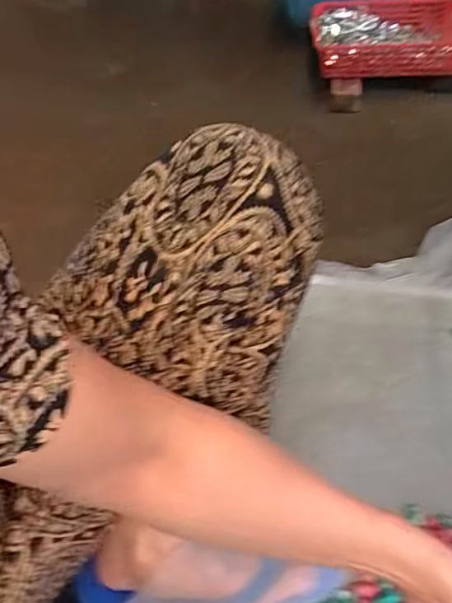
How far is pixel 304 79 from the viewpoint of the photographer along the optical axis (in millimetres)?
1409

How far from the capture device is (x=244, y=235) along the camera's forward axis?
267 millimetres

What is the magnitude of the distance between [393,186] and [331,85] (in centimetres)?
44.8

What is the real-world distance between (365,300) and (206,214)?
1.622 feet

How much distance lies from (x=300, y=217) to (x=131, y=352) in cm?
12.8

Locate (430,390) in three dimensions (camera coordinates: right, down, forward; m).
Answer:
(0.258, 0.111, 0.617)

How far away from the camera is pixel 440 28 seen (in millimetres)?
1317

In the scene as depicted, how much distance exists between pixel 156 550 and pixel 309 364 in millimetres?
298

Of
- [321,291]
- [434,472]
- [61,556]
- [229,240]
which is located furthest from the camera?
[321,291]

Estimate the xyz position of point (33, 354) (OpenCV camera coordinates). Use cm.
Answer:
(-7.3, 2.0, 18.6)

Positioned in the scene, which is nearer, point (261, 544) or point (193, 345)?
point (193, 345)

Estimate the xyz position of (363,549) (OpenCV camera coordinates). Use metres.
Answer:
(0.086, 0.154, 0.309)

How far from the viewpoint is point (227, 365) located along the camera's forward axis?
1.010 feet

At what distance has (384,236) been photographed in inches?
39.49

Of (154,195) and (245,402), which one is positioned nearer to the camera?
(154,195)

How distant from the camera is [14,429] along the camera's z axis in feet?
0.607

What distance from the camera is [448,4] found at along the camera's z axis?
1327mm

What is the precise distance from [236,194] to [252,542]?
0.703 ft

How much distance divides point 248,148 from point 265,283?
0.077 meters

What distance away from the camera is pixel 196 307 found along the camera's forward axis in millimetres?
275

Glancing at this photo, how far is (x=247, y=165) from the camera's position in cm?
26.5

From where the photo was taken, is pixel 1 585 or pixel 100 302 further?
pixel 1 585

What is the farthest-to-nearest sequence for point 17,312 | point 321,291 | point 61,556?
point 321,291, point 61,556, point 17,312
